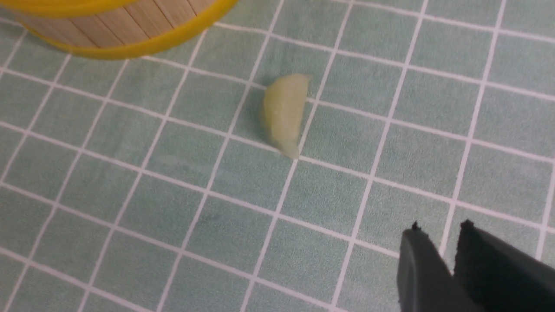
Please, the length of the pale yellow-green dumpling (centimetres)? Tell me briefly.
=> Approximately 5 centimeters.
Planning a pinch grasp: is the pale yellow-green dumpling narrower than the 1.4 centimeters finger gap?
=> Nope.
